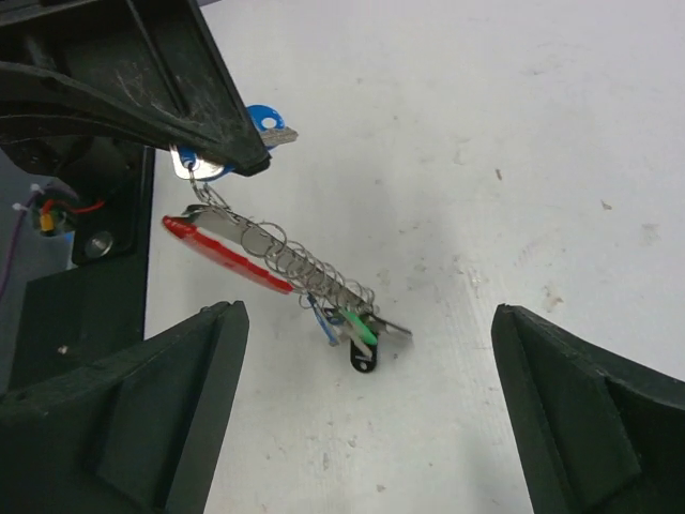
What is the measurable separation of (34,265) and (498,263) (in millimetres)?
472

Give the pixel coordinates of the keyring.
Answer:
(238, 257)

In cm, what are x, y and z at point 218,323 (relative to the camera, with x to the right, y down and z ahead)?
(-3.3, 1.8, 12.8)

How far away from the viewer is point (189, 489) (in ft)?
0.36

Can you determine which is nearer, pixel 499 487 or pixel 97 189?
pixel 499 487

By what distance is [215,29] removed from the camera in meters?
0.62

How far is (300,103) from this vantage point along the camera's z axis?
20.19 inches

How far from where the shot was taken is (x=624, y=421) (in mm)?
70

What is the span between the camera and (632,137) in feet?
1.26

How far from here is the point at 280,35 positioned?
57.4 cm

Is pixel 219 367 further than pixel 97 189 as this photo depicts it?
No

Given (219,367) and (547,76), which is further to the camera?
(547,76)

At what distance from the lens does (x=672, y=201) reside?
351mm

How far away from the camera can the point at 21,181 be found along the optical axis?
577 mm

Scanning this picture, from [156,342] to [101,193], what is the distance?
1.496 feet

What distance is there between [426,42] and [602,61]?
0.595 feet

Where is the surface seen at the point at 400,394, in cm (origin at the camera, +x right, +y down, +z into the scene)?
(4.5, 10.4, 34.8)

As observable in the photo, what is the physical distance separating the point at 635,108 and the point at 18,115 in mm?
450
